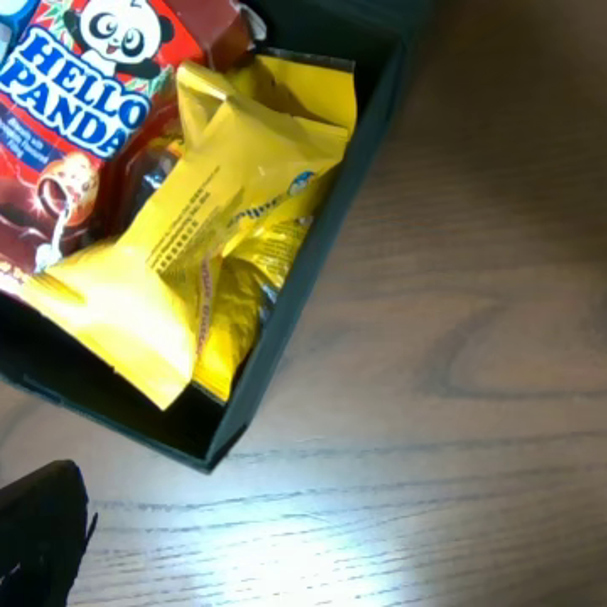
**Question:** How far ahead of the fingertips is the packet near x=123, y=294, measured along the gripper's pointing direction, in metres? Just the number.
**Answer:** 0.109

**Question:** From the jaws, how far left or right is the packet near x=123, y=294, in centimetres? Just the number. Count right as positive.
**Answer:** -8.0

